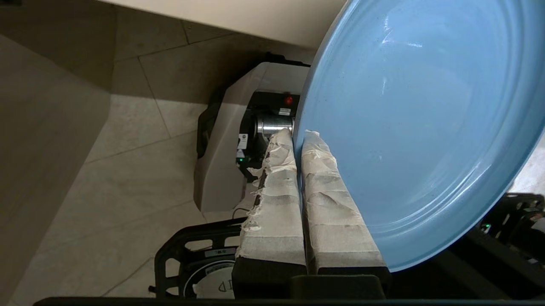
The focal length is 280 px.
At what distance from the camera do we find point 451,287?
311 mm

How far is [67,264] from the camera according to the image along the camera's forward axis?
1223 millimetres

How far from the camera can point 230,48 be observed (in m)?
1.029

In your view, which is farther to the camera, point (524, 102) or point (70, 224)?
point (70, 224)

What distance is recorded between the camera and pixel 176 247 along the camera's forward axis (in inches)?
13.95

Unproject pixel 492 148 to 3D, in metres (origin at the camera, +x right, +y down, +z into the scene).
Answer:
(0.162, -0.007, 0.202)

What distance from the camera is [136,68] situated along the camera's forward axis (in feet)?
3.147

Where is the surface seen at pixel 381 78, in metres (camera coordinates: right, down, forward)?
(0.061, -0.045, 0.156)

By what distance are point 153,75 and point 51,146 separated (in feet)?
2.035

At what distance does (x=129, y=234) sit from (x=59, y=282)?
0.394 metres

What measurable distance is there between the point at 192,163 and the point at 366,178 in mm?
1089

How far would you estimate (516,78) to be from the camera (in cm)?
18.3

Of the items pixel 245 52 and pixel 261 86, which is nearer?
pixel 261 86

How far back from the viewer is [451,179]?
20.4 centimetres

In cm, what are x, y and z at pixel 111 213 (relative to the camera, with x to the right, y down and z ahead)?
(-69.7, 24.0, 117.2)

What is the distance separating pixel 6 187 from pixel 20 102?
0.325 ft

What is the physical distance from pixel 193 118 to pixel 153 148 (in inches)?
7.99

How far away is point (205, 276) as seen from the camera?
1.059 feet

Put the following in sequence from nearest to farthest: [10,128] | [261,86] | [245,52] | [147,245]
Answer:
[10,128] < [261,86] < [245,52] < [147,245]

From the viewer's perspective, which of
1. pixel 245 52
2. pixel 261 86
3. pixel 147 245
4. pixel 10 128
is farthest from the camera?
pixel 147 245

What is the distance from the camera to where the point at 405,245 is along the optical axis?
0.638ft

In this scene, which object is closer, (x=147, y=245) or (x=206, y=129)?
(x=206, y=129)

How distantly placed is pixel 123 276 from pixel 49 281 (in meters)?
0.299
